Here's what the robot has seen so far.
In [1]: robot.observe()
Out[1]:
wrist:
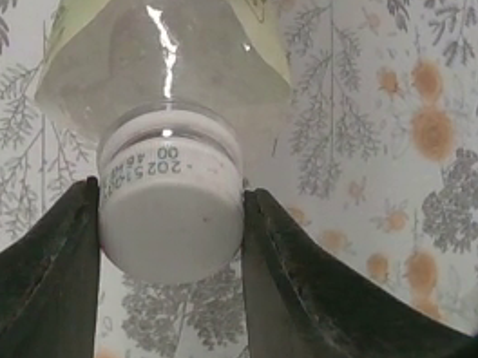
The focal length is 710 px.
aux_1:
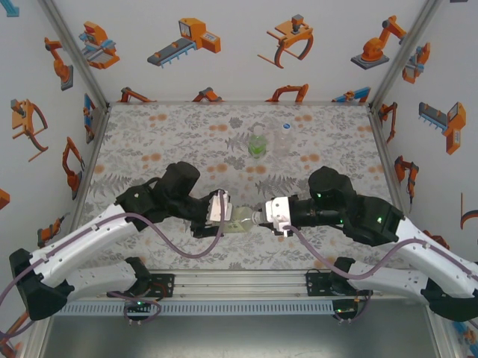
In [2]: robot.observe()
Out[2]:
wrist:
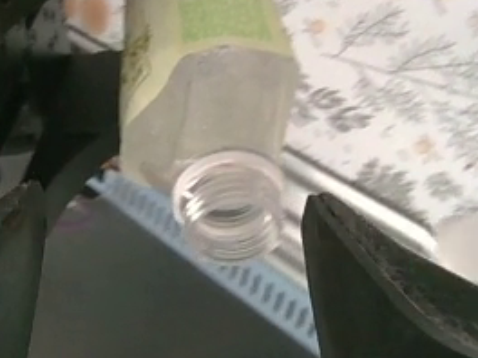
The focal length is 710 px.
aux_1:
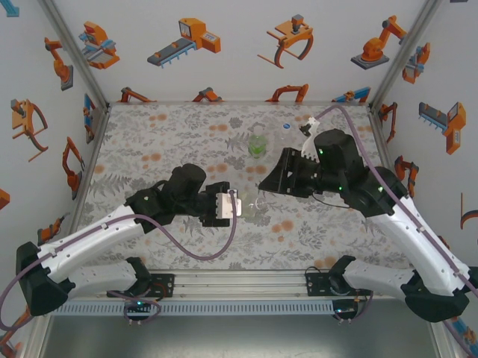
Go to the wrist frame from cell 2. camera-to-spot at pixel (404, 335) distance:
9 cm.
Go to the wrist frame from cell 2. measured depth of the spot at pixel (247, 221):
20 cm.
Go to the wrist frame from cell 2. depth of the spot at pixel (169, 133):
21 cm.
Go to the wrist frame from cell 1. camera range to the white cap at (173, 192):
14 cm.
